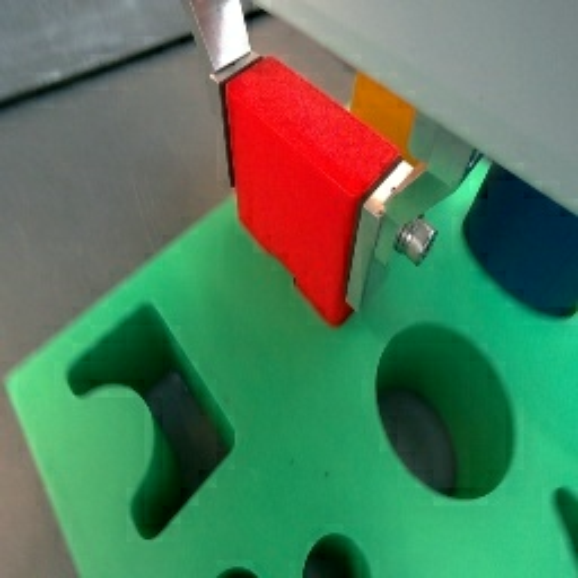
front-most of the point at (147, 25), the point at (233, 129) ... The point at (233, 129)
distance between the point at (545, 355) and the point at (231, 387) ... 0.12 meters
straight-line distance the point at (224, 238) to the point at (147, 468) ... 0.08 meters
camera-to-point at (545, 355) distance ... 0.14 meters
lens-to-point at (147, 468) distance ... 0.12 meters
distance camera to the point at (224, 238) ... 0.16 meters
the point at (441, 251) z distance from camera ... 0.16 meters
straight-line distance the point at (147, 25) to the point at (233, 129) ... 0.24 meters
